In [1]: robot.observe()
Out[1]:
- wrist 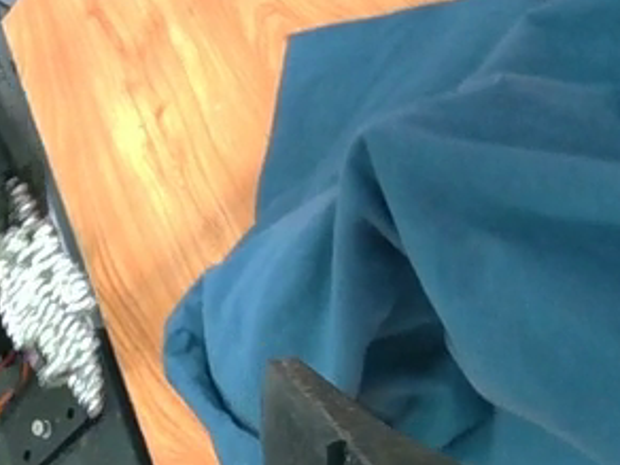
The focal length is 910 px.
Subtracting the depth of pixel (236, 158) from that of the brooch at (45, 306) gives -31.0 centimetres.
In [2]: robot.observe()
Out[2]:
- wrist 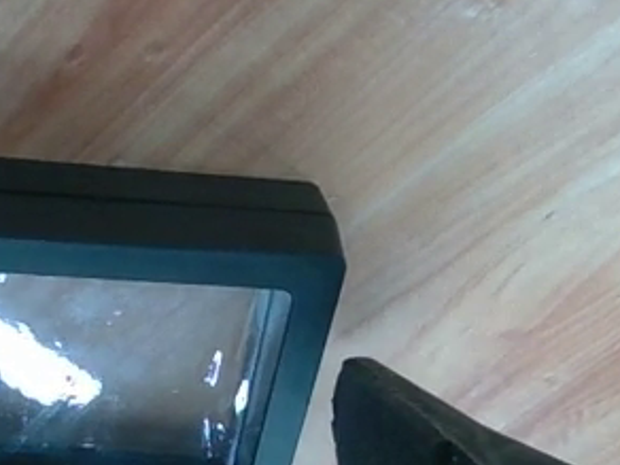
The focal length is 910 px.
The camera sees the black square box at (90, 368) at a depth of 14.4 centimetres.
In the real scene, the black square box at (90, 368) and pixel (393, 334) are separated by 5.3 centimetres, point to point.
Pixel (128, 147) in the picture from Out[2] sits 13.5 centimetres from the camera.
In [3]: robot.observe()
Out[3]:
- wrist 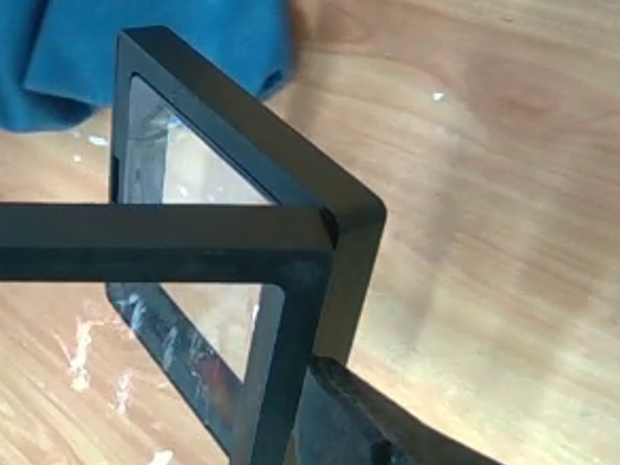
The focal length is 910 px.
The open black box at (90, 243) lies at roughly 12.1 centimetres from the camera.
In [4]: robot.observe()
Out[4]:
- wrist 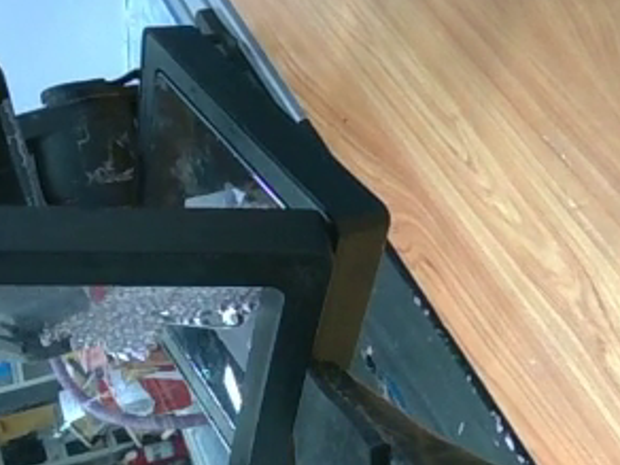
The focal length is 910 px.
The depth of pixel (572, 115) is 31.2 centimetres.
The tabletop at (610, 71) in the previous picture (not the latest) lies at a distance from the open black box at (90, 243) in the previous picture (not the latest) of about 9.4 centimetres.
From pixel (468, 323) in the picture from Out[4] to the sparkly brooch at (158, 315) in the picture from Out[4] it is 28.0 centimetres.
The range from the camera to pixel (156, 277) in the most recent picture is 12.5 centimetres.
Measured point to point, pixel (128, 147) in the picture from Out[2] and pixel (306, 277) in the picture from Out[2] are 3.3 centimetres apart.
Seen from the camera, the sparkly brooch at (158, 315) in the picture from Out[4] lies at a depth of 13.5 centimetres.
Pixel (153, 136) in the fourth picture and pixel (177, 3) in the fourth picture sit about 53.2 centimetres from each other.
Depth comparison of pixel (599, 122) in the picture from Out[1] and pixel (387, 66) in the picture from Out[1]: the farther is pixel (387, 66) in the picture from Out[1].
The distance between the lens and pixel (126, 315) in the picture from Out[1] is 47.7 centimetres.
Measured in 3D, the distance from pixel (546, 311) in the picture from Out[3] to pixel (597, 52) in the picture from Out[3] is 4.8 centimetres.
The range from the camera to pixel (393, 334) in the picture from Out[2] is 16.3 centimetres.
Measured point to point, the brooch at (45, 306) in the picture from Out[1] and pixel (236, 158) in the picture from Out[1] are 31.4 centimetres apart.
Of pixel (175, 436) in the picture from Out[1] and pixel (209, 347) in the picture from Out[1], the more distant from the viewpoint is pixel (175, 436) in the picture from Out[1].
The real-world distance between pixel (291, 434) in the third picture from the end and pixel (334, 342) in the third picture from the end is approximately 2.2 centimetres.
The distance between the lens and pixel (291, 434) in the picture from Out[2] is 14.7 centimetres.
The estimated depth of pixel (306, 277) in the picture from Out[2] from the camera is 13.0 centimetres.
